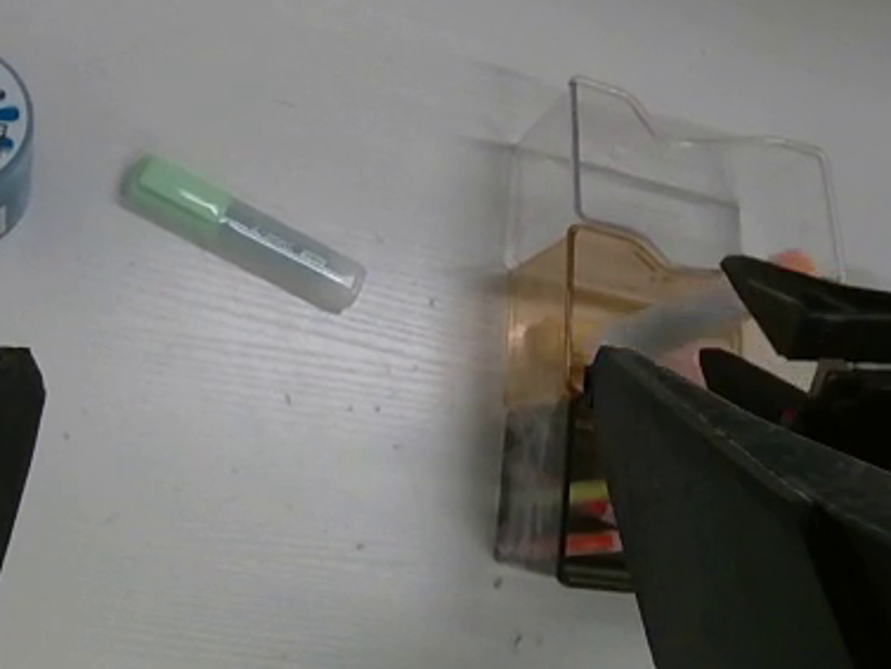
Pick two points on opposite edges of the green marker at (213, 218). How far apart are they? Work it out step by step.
Physical size ~ 11.8 cm
Edges: (127, 173), (355, 294)
Apparent size = sqrt((355 - 127)**2 + (294 - 173)**2) = 258 px
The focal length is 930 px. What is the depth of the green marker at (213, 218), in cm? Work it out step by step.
Distance from the camera = focal length * physical size / apparent size = 930 * 11.8 / 258 = 42.5 cm
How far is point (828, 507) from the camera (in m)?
0.082
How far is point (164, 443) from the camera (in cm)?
39.7
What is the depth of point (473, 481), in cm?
44.0
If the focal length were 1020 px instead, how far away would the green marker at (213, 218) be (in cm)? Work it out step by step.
Distance from the camera = focal length * physical size / apparent size = 1020 * 11.8 / 258 = 46.7 cm
